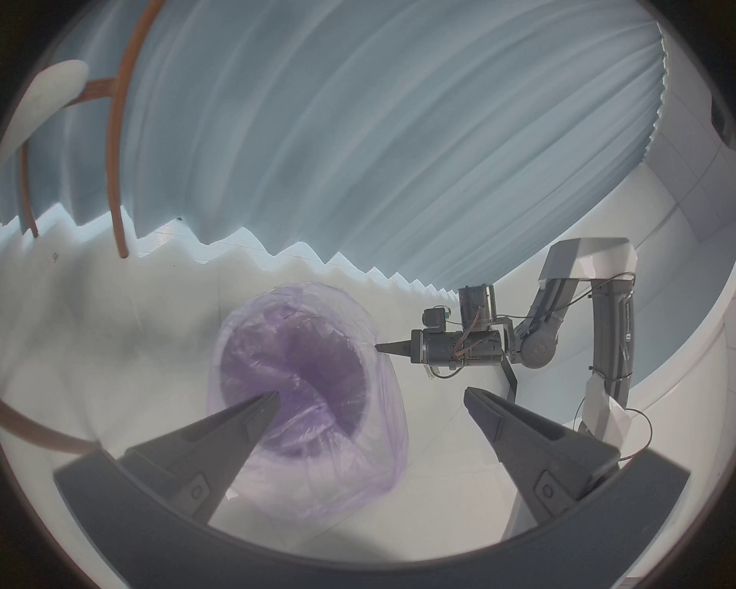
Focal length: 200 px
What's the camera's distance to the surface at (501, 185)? Looks like 654 millimeters.
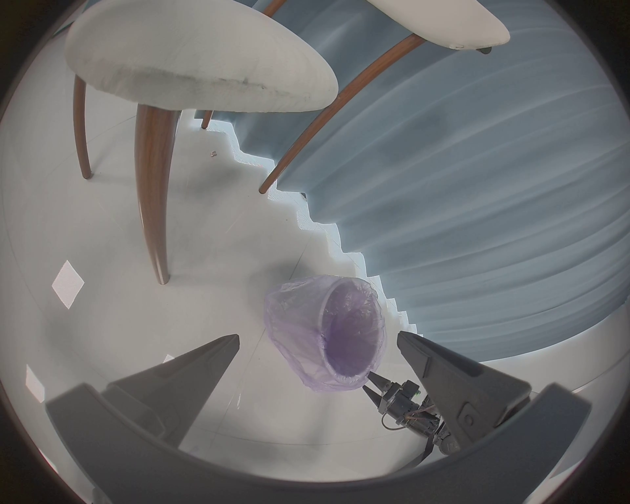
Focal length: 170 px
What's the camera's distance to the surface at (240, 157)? Looks like 564 millimeters.
